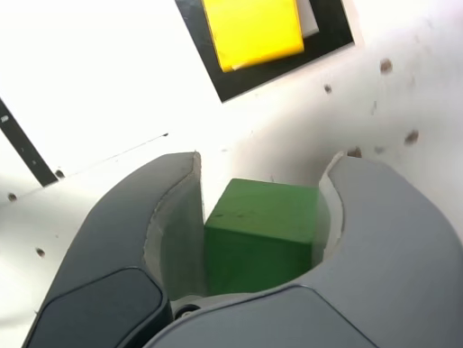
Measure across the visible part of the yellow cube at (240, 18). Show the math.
Actual size ≈ 5.1 cm
Opposite edges: (209, 27), (296, 4)
Size in the image = √((296 - 209)² + (27 - 4)²) = 90 px
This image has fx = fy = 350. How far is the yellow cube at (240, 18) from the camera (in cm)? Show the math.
Depth = focal length × actual size / size in the image = 350 × 5.1 / 90 = 19.8 cm
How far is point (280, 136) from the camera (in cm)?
26.7
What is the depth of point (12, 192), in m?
0.340
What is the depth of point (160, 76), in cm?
26.3
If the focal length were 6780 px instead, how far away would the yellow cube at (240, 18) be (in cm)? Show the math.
Depth = focal length × actual size / size in the image = 6780 × 5.1 / 90 = 384.2 cm
